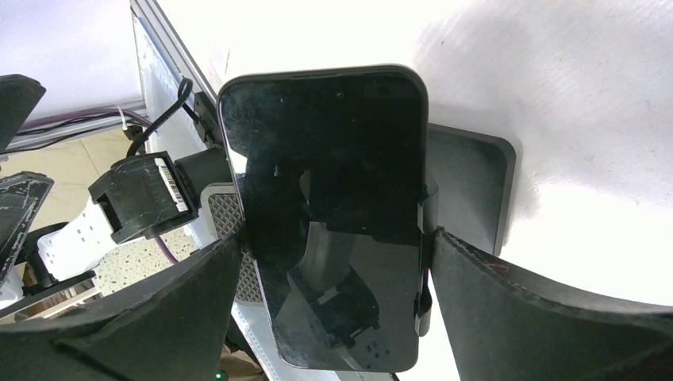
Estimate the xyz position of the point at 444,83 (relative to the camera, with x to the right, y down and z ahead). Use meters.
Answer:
(0.054, -0.055, 0.171)

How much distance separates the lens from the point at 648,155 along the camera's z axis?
0.399ft

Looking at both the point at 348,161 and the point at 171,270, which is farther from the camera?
the point at 348,161

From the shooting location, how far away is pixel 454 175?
0.18m

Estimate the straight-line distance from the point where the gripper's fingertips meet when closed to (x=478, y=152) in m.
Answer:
0.08

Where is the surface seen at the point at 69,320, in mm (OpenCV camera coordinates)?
(-49, 23, 62)

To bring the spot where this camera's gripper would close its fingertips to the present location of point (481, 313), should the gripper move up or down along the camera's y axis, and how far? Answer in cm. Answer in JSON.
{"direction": "down", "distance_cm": 1.8}

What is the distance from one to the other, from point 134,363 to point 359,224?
0.08m

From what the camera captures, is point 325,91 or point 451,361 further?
point 451,361

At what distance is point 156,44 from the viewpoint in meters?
0.46

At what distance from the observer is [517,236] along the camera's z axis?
173 millimetres

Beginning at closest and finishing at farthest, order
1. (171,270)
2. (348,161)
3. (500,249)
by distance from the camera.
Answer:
(171,270) < (348,161) < (500,249)

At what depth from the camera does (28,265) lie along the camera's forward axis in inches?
16.85

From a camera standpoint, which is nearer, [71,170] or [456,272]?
[456,272]

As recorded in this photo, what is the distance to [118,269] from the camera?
207.6 cm

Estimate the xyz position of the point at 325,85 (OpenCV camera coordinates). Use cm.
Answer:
(-0.4, -3.5, 11.0)

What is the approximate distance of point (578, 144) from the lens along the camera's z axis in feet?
0.45

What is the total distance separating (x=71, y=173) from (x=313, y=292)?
2.25 meters

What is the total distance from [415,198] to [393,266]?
0.099 ft

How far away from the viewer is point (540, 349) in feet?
0.25

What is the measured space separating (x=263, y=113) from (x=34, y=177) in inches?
5.70

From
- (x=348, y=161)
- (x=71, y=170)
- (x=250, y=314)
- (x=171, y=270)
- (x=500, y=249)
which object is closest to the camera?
(x=171, y=270)

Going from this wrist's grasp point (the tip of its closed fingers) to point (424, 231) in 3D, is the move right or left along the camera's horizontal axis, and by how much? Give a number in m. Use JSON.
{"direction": "right", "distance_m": 0.034}

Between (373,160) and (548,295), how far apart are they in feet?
0.21

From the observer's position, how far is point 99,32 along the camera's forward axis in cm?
47.8

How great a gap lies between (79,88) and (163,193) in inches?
13.08

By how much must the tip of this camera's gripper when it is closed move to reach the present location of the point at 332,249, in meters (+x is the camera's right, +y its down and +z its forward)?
(-0.001, 0.004, -0.014)
